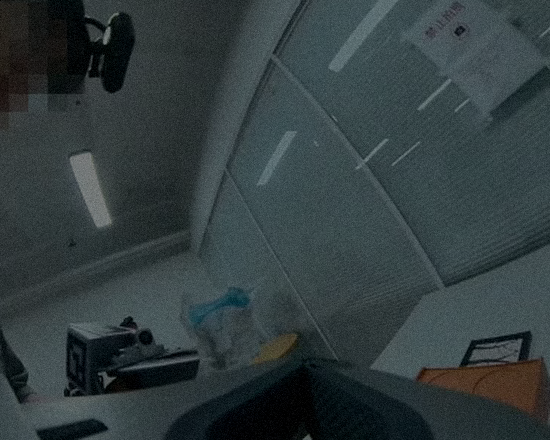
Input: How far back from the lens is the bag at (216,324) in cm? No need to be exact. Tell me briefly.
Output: The bag at (216,324) is at a depth of 16 cm.
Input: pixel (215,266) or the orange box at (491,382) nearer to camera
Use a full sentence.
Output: Comparing pixel (215,266) and the orange box at (491,382), the smaller distance from the camera belongs to the orange box at (491,382).
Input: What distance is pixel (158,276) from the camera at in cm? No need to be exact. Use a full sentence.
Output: The distance between the camera and pixel (158,276) comes out to 349 cm.
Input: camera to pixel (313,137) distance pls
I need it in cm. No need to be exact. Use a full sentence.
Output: From where the picture was taken, pixel (313,137) is about 123 cm away.
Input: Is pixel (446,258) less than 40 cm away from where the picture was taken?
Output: no
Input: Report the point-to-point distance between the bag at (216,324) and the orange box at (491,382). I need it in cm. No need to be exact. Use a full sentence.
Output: The real-world distance between the bag at (216,324) and the orange box at (491,382) is approximately 41 cm.
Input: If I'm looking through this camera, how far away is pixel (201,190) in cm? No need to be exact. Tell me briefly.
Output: The z-distance from the camera to pixel (201,190) is 273 cm.
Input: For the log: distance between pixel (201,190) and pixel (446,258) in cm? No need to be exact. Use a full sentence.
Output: In the real scene, pixel (201,190) and pixel (446,258) are separated by 258 cm, point to point.
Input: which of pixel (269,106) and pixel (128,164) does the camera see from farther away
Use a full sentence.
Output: Out of pixel (269,106) and pixel (128,164), the one further from the camera is pixel (128,164).
